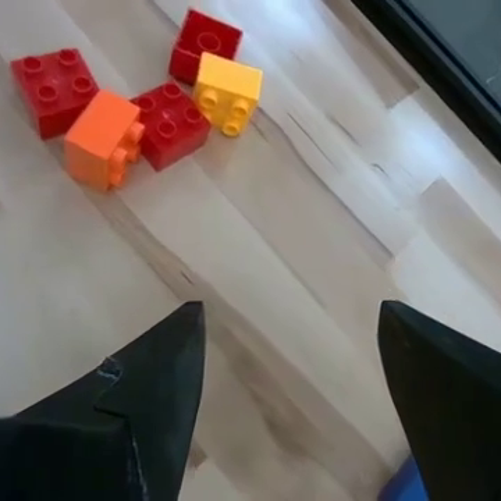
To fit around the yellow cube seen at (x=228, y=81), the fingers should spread 3.1 centimetres.
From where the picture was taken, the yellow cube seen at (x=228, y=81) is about 22.3 centimetres away.
